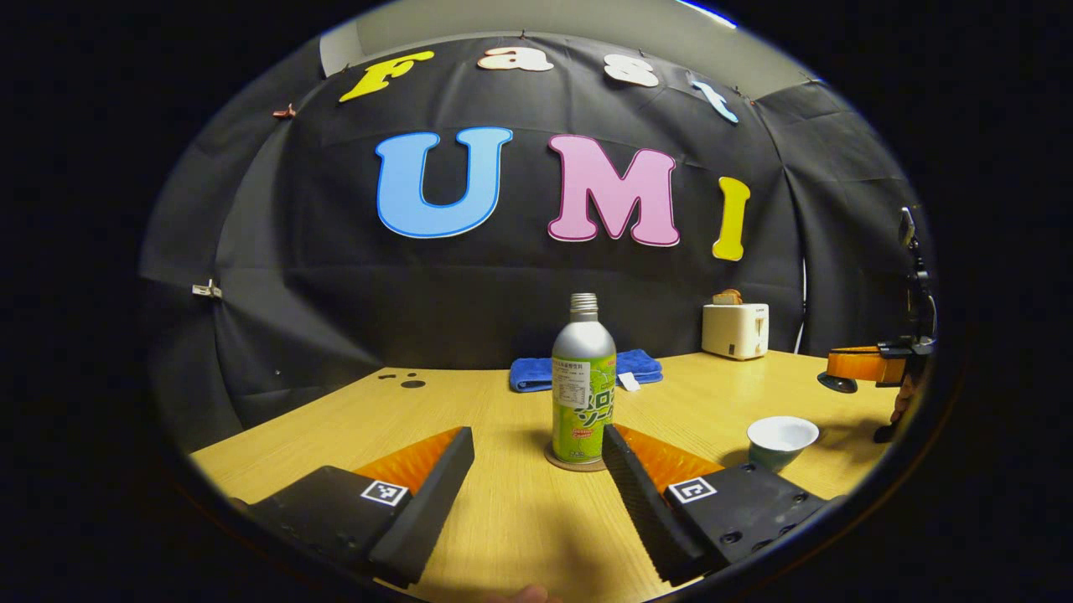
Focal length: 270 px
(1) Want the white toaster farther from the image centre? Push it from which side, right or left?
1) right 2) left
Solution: 2) left
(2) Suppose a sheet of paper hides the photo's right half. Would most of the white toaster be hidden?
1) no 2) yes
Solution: 2) yes
